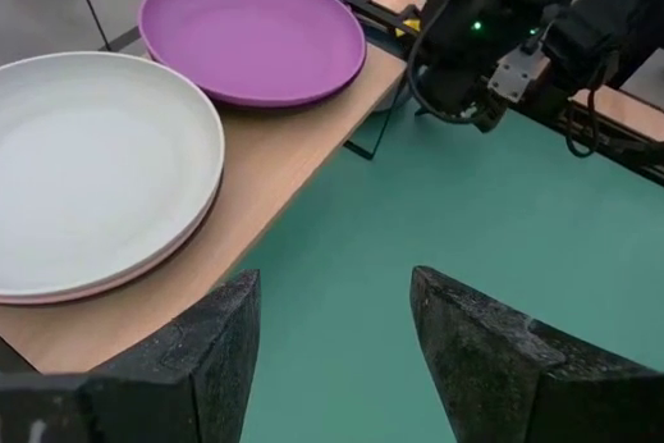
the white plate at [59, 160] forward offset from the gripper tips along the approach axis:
18.1 centimetres
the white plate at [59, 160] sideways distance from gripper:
17.9 centimetres left
